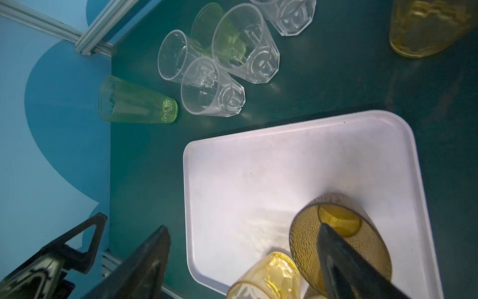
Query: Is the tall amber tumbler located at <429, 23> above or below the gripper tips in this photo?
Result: In the photo, the tall amber tumbler located at <429, 23> is above the gripper tips.
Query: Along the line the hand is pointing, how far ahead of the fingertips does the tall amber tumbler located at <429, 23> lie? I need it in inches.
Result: About 4.7 in along the axis.
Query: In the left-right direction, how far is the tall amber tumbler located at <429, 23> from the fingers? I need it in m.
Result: From here, 0.172 m right.
